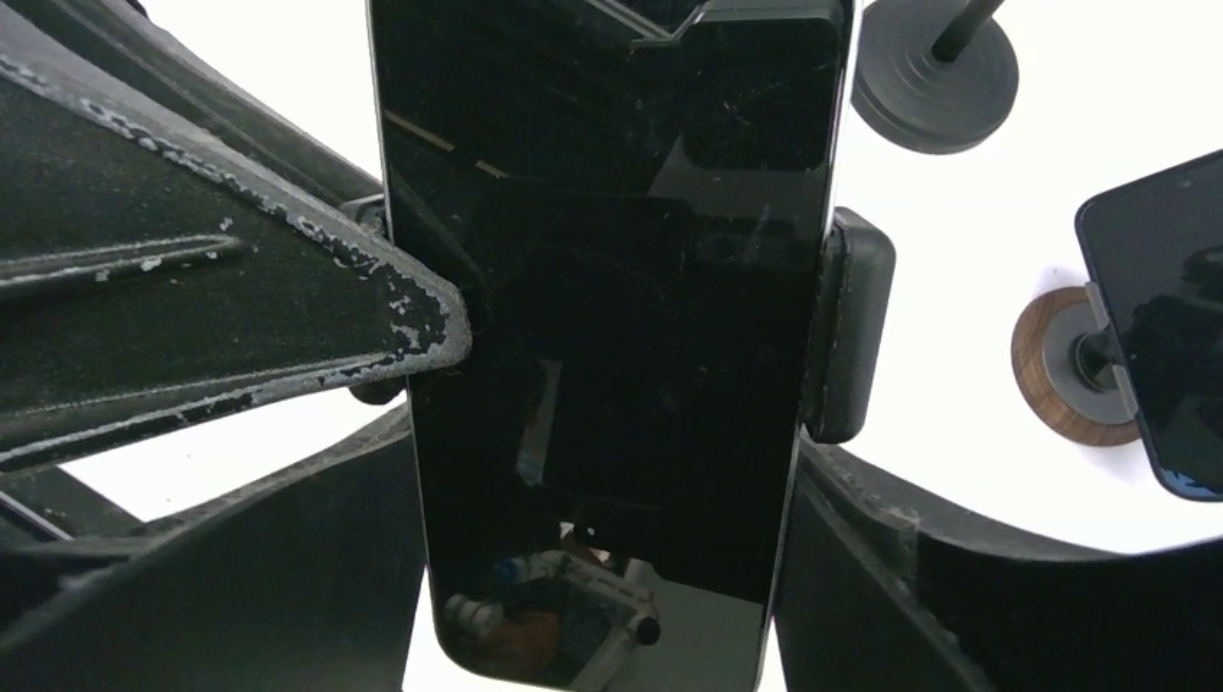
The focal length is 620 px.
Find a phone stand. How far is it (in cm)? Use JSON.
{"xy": [1072, 378], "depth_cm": 34.7}
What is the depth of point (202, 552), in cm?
6.2
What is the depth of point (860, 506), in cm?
8.7
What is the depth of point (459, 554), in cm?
11.9
